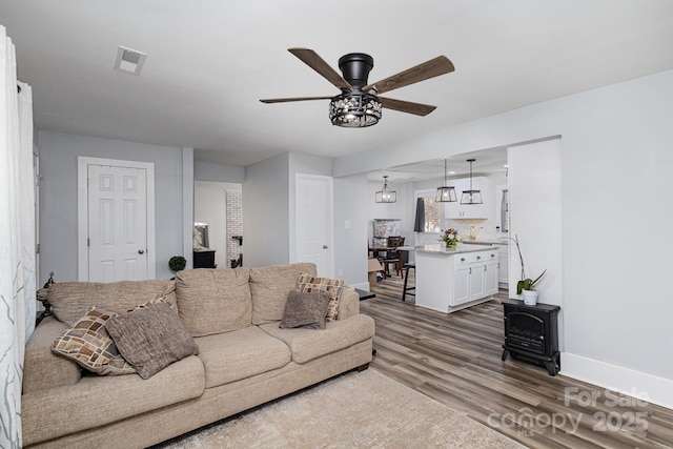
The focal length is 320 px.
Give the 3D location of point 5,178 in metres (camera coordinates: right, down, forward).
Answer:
(-1.43, -0.20, 1.40)

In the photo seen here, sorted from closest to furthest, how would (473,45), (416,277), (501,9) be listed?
1. (501,9)
2. (473,45)
3. (416,277)

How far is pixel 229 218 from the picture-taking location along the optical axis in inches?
387

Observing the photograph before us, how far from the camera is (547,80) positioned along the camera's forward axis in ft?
8.96

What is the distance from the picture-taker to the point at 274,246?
588cm

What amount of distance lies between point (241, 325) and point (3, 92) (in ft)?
7.02

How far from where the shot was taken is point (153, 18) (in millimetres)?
1893

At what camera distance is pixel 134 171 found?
4957 mm

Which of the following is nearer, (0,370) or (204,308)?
(0,370)

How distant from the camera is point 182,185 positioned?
17.5ft

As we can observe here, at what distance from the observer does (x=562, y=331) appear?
3.09 metres

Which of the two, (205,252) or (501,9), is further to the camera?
(205,252)

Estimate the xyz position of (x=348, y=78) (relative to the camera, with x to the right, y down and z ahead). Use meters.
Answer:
(0.07, -0.85, 1.87)

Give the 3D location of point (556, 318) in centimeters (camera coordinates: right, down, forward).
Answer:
(212, 90, 312)

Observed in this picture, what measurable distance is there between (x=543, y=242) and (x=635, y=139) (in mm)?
1175

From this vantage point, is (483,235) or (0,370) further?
(483,235)

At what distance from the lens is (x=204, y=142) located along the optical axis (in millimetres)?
4914

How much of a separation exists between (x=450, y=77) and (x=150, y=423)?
10.7 feet

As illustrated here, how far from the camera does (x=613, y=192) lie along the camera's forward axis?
2766mm

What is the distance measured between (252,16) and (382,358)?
121 inches

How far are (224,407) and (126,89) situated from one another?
2.84 meters

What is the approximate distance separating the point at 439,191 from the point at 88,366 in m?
6.06

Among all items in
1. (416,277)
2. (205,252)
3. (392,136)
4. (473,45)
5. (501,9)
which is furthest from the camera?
(205,252)
